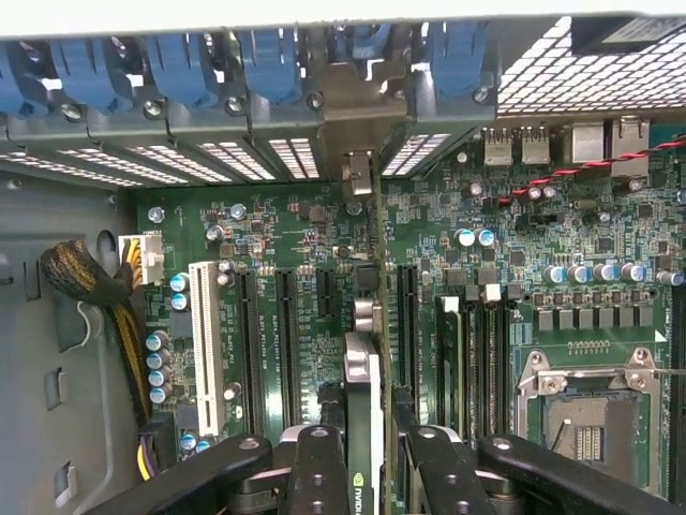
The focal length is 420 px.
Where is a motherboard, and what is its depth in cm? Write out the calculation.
Position in the image: (530, 306)
Endpoints: (164, 282), (674, 320)
Apparent size = sqrt((674 - 164)^2 + (320 - 282)^2) = 511 px
Physical size ≈ 26.6 cm
Distance from the camera = focal length * physical size / apparent size = 420 * 26.6 / 511 = 21.9 cm
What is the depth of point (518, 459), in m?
0.093
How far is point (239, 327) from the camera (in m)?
0.216
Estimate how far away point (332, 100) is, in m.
0.103
